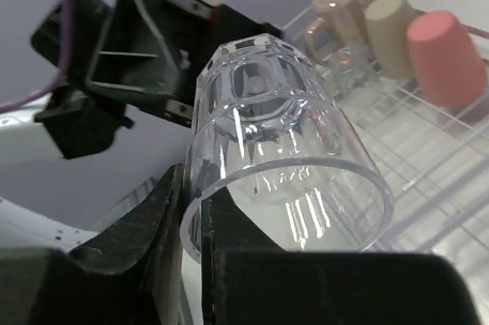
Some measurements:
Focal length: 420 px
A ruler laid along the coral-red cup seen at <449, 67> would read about 12.5 cm.
